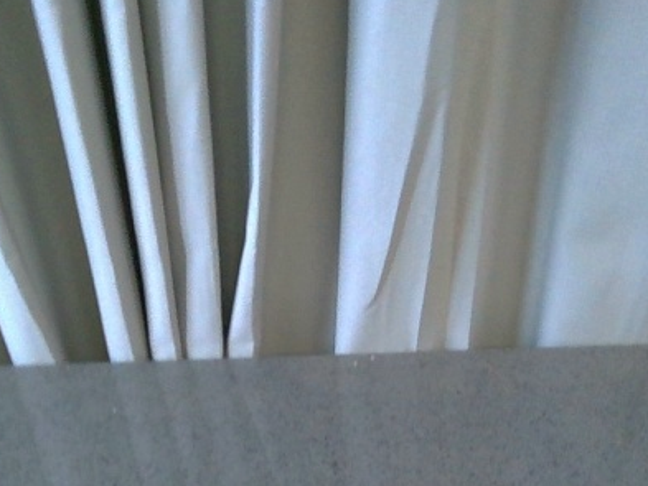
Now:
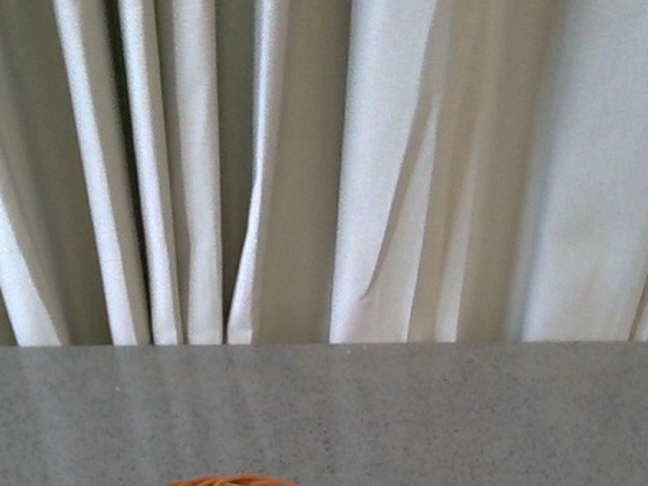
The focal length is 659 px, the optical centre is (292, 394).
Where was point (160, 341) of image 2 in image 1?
[158, 357]
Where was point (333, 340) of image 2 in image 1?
[339, 350]
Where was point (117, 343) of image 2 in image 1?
[114, 360]
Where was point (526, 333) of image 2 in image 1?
[542, 338]
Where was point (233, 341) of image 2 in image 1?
[234, 355]
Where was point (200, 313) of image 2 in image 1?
[199, 326]
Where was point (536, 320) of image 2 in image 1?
[553, 324]
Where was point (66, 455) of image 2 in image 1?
[61, 485]
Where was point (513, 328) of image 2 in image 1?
[528, 333]
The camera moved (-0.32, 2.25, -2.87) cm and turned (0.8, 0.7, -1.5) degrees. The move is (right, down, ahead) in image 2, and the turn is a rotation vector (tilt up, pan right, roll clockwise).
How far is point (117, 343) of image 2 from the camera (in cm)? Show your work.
In image 1: (114, 360)
Lens distortion: small
Without the rotation = (114, 360) rotated by (-0.8, -0.7, 1.5) degrees = (106, 364)
Shift in y = 364 - 343 = 21 px
Pixels from centre = 364 - 394 = -30 px
Depth = (focal length * move down - pixels from centre * move ahead) / shift = (659 * 2.25 - (-30) * (-2.87)) / 21 = (1482.75 - 86.1) / 21 = 1396.65 / 21 = 66.5 cm
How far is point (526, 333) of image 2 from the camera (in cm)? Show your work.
In image 1: (542, 338)
Lens distortion: small
Without the rotation = (542, 338) rotated by (-0.8, -0.7, 1.5) degrees = (534, 354)
Shift in y = 354 - 333 = 21 px
Pixels from centre = 354 - 394 = -40 px
Depth = (focal length * move down - pixels from centre * move ahead) / shift = (659 * 2.25 - (-40) * (-2.87)) / 21 = (1482.75 - 114.8) / 21 = 1367.95 / 21 = 65.1 cm
